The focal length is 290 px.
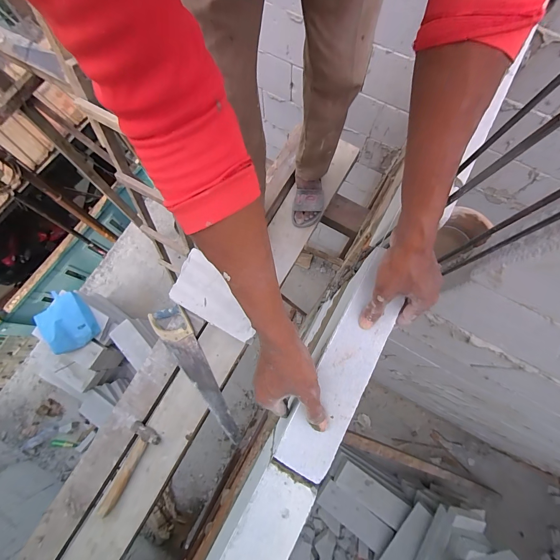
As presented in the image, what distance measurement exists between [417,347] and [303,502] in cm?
63.8

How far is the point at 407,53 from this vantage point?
40.75 inches

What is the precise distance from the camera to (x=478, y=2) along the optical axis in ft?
0.757

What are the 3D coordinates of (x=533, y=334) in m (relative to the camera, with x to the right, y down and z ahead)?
(0.421, 0.091, 0.486)

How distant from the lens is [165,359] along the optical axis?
1.052m

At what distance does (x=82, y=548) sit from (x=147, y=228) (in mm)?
1725

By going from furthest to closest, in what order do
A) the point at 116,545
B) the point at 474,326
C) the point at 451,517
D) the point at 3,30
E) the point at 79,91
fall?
the point at 451,517, the point at 3,30, the point at 79,91, the point at 116,545, the point at 474,326

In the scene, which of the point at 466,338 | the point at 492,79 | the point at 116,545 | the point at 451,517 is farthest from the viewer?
the point at 451,517

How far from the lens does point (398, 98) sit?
1193 mm

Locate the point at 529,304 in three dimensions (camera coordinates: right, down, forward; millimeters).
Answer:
(350, 34, 410)

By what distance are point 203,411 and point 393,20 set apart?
146.2 cm

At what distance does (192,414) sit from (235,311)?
388 millimetres

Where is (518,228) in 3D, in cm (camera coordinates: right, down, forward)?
(29.9, -6.4, 36.6)

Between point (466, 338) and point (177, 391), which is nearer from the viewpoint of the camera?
point (466, 338)

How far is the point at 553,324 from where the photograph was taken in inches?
16.88

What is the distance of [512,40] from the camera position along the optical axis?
0.788 ft

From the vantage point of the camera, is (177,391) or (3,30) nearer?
(177,391)

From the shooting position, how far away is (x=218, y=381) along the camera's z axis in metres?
1.015

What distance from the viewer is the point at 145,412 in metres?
1.024

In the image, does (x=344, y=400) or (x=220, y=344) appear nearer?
(x=344, y=400)

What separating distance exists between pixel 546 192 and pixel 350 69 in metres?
1.092

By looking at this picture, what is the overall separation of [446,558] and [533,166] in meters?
2.378

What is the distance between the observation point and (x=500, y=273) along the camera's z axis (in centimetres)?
37.7
